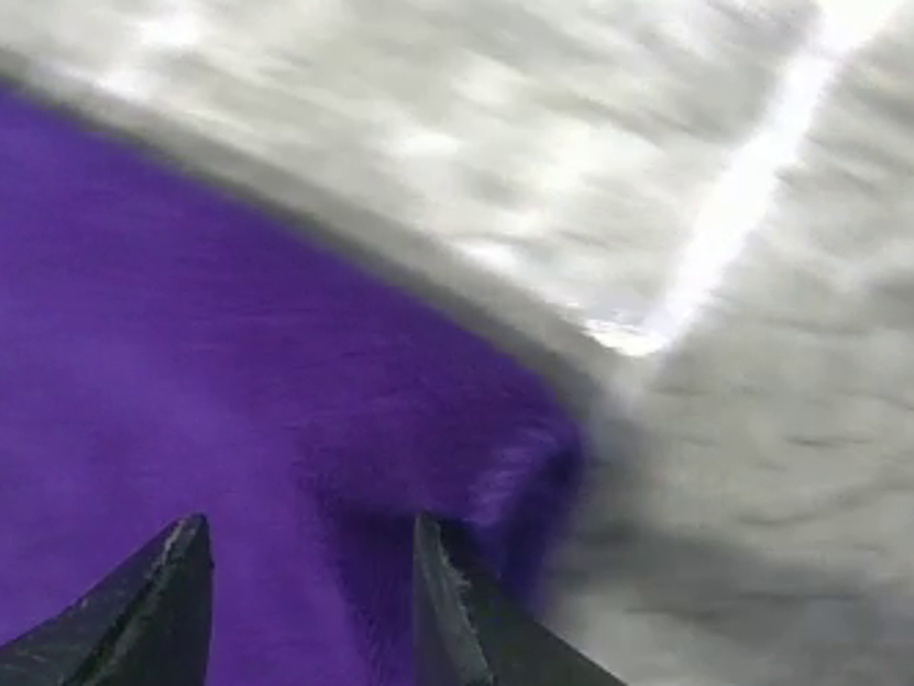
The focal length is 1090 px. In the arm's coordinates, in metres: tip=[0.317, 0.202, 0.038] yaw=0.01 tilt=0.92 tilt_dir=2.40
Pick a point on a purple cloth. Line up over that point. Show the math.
Purple cloth: at (23, 348)
Spot straight below the gripper: (389, 515)
Offset right in the picture ≈ -0.096 m
Offset up in the picture ≈ 0.010 m
Picture right, in the arm's axes = (cos(yaw), sin(yaw)) = (cos(0.01), sin(0.01)) = (1.000, 0.010)
Picture up, in the arm's axes = (-sin(yaw), cos(yaw)) = (-0.010, 1.000)
Move = offset right × picture right + offset up × picture up = -0.096 × (1.000, 0.010) + 0.010 × (-0.010, 1.000) = (-0.096, 0.009) m
Target = tip + move = (0.317, 0.202) + (-0.096, 0.009) = (0.221, 0.211) m
Distance to move = √((-0.096)² + 0.009²) = 0.096 m
Lined up before the move (within 0.02 m)? 0.096 ≥ 0.02, so no
